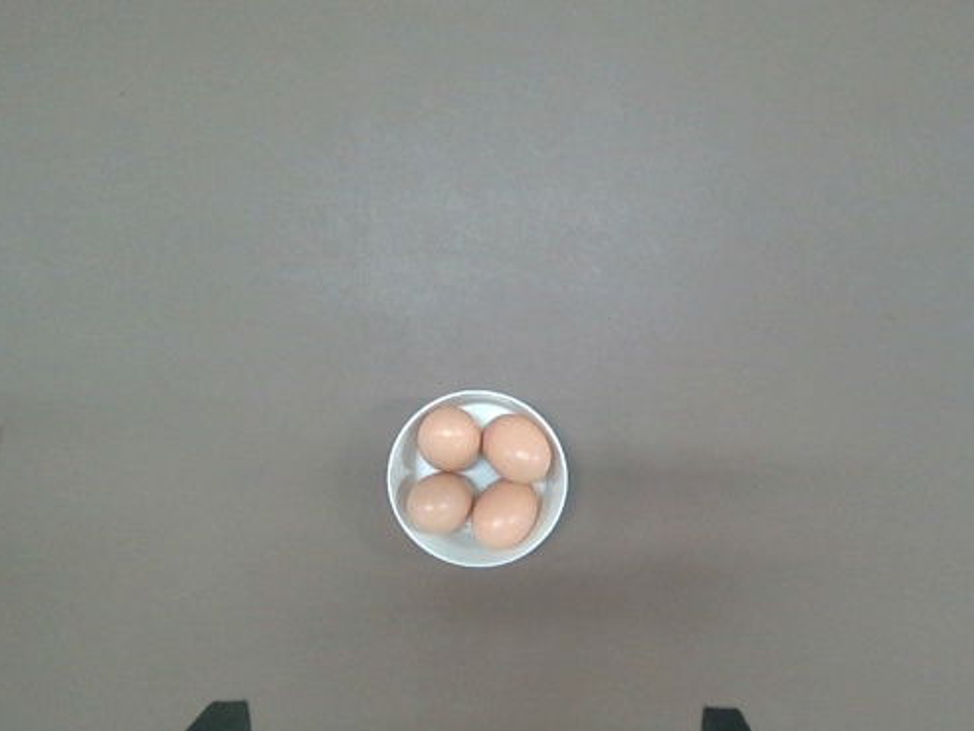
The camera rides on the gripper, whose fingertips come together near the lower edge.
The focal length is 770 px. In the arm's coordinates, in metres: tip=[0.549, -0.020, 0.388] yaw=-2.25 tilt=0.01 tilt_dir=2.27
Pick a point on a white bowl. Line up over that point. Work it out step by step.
White bowl: at (456, 547)
Going straight down, the gripper lands at: (512, 474)
Gap right in the picture ≈ -0.039 m
Gap up in the picture ≈ -0.055 m
Picture right, in the arm's axes = (cos(yaw), sin(yaw)) = (cos(-2.25), sin(-2.25)) = (-0.628, -0.778)
Picture up, in the arm's axes = (-sin(yaw), cos(yaw)) = (0.778, -0.628)
Move = gap right × picture right + gap up × picture up = -0.039 × (-0.628, -0.778) + (-0.055) × (0.778, -0.628) = (-0.018, 0.065) m
New position = tip + move = (0.549, -0.020) + (-0.018, 0.065) = (0.531, 0.045) m
Length of the move = √((-0.018)² + 0.065²) = 0.067 m
Lined up before moving (within 0.02 m)? 0.067 ≥ 0.02, so no
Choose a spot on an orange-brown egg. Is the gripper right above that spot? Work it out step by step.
Orange-brown egg: at (438, 504)
Going straight down, the gripper lands at: (512, 474)
Gap right in the picture ≈ -0.049 m
Gap up in the picture ≈ -0.020 m
Picture right, in the arm's axes = (cos(yaw), sin(yaw)) = (cos(-2.25), sin(-2.25)) = (-0.628, -0.778)
Picture up, in the arm's axes = (-sin(yaw), cos(yaw)) = (0.778, -0.628)
Move = gap right × picture right + gap up × picture up = -0.049 × (-0.628, -0.778) + (-0.020) × (0.778, -0.628) = (0.015, 0.051) m
New position = tip + move = (0.549, -0.020) + (0.015, 0.051) = (0.564, 0.031) m
Length of the move = √(0.015² + 0.051²) = 0.053 m
Lined up (within 0.02 m)? 0.053 ≥ 0.02, so no
